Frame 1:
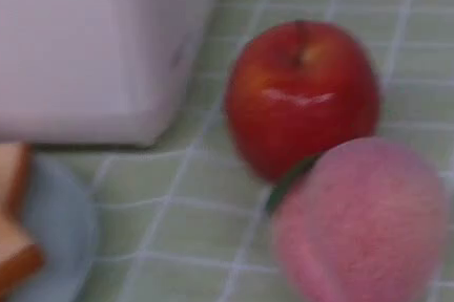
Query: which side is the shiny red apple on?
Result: Right
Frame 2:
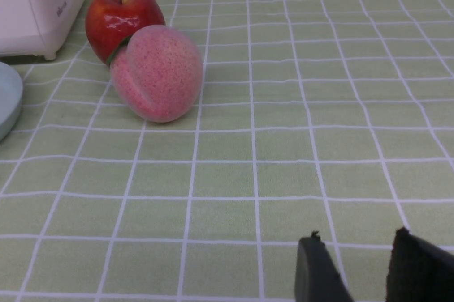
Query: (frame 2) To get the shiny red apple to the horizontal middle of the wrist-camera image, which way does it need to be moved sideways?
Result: Right
